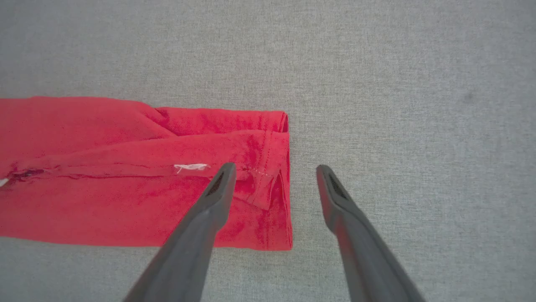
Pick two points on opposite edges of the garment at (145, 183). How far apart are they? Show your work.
Physical span: about 12.4 cm
Opposite edges: (144, 245), (148, 105)
Apparent span = sqrt((148 - 144)^2 + (245 - 105)^2) = 140 px
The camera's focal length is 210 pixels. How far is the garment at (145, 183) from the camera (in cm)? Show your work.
Distance = focal length * physical span / apparent span = 210 * 12.4 / 140 = 18.6 cm
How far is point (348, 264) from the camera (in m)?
0.069
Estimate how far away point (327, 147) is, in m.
0.166
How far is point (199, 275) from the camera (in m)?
0.065
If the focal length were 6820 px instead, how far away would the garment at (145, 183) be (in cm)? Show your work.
Distance = focal length * physical span / apparent span = 6820 * 12.4 / 140 = 604.1 cm
